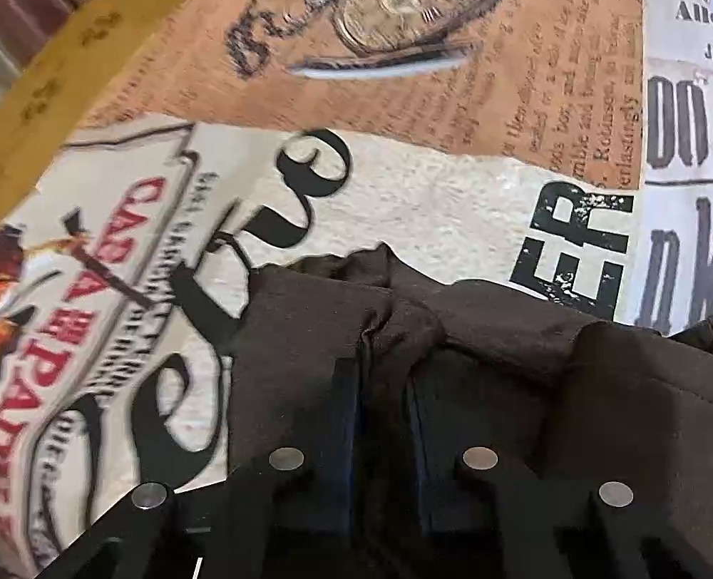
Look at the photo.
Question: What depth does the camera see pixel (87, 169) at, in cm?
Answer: 28.8 cm.

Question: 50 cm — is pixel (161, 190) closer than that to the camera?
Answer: Yes.

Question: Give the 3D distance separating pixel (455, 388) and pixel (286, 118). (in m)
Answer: 0.199 m.

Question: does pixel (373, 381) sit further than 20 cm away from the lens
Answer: No.

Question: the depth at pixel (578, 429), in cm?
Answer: 9.7 cm.

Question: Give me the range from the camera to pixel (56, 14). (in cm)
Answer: 98.5 cm.

